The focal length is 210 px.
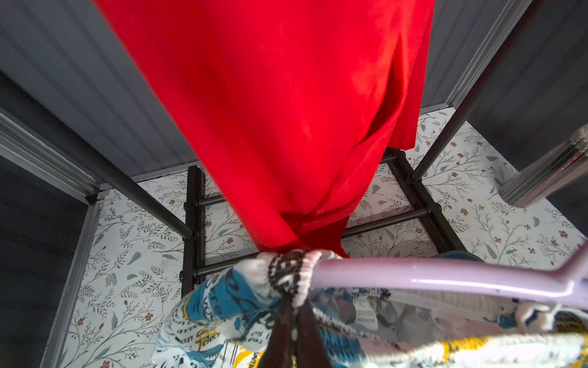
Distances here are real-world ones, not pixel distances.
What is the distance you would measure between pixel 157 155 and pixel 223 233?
30.7 cm

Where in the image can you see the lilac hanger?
[446,277]

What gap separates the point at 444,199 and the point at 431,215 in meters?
0.093

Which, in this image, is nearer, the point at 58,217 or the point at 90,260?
the point at 90,260

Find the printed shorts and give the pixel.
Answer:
(229, 296)

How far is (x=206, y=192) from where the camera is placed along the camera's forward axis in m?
0.557

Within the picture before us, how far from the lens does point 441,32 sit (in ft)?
1.706

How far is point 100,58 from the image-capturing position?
1.276 ft

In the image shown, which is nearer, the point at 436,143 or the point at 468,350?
the point at 468,350

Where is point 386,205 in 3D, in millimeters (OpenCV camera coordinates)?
(231, 52, 515)

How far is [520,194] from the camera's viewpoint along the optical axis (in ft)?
1.554

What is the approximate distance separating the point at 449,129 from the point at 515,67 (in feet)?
1.273

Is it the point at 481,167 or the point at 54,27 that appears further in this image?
the point at 481,167

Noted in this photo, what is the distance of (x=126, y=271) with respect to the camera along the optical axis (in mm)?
458

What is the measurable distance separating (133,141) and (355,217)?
60.0 centimetres

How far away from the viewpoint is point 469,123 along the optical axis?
25.50 inches

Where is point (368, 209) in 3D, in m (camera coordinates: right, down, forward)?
(0.185, 0.059, 0.511)

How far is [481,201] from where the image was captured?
1.671ft

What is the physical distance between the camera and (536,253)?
1.448ft
